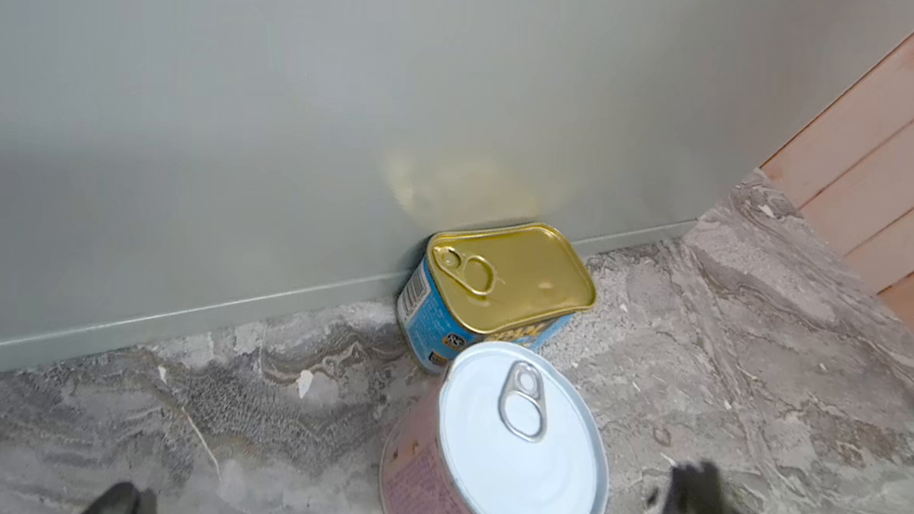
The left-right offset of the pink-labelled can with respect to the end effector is 4cm right.
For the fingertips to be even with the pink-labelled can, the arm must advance 7cm.
